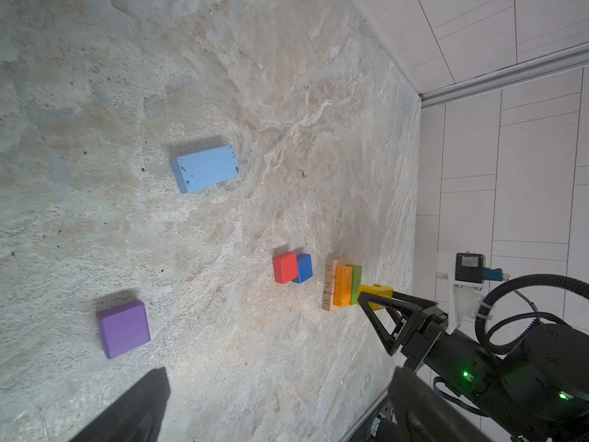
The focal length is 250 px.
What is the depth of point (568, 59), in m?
0.54
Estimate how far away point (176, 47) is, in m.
0.22
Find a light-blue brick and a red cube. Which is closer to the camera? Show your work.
Light-blue brick: at (201, 169), depth ≈ 22.2 cm
Red cube: at (285, 261), depth ≈ 30.9 cm
Compare the depths: 22.2 < 30.9
Answer: light-blue brick
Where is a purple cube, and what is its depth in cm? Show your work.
Location: (122, 321)
Edge pixels: (117, 306), (131, 349)
Apparent size = sqrt((131 - 117)^2 + (349 - 306)^2) = 45 px
True size ≈ 3.2 cm
Distance = focal length * true size / apparent size = 250 * 3.2 / 45 = 17.8 cm
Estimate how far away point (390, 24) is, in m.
0.48
